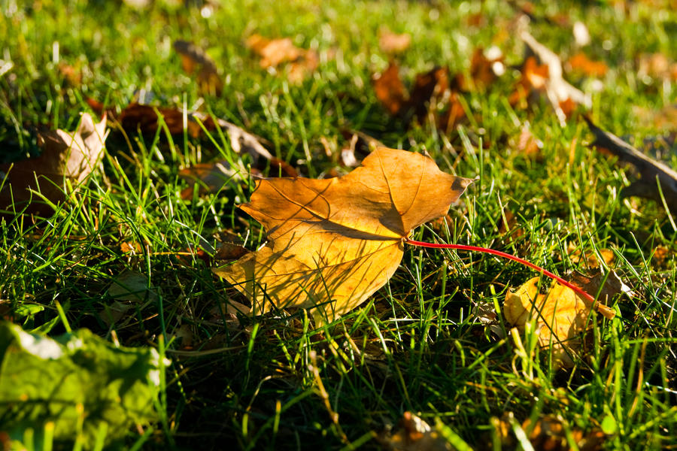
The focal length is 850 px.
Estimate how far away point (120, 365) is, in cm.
32.4
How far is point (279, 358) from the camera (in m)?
0.38
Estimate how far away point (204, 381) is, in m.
0.37
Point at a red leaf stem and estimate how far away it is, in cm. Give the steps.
Pixel: (504, 256)
Edges: (405, 238), (594, 298)
Size in pixels = √((594 - 405)² + (298 - 238)²) = 198 px
True size ≈ 9.1 cm
Depth = focal length · true size / size in pixels = 850 · 9.1 / 198 = 39.1 cm
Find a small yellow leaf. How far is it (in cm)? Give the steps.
Pixel: (551, 317)
Edges: (508, 291), (581, 343)
Size in pixels = √((581 - 508)² + (343 - 291)²) = 90 px
True size ≈ 4.1 cm
Depth = focal length · true size / size in pixels = 850 · 4.1 / 90 = 38.7 cm
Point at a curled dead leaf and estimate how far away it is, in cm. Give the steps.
Pixel: (199, 67)
Edges: (179, 40), (220, 94)
Size in pixels = √((220 - 179)² + (94 - 40)²) = 68 px
True size ≈ 5.3 cm
Depth = focal length · true size / size in pixels = 850 · 5.3 / 68 = 66.2 cm
